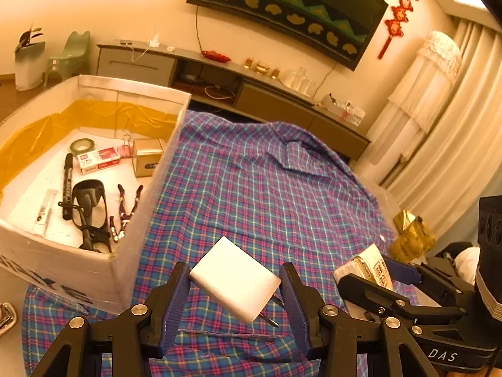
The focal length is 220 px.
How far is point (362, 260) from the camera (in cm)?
13.6
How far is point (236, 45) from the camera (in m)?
1.36
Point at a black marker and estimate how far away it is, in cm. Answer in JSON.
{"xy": [68, 167], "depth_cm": 26.6}
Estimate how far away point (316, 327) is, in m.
0.07
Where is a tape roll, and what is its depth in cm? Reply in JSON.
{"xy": [84, 145], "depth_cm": 32.2}
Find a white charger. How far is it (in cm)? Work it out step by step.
Position in the image: (227, 274)
Endpoints: (204, 255), (265, 304)
Apparent size = √((265 − 204)² + (304 − 255)²) = 78 px
True size ≈ 4.0 cm
Depth = focal length × true size ÷ apparent size = 220 × 4.0 ÷ 78 = 11.3 cm
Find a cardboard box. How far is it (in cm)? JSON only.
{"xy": [80, 111], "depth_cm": 30.8}
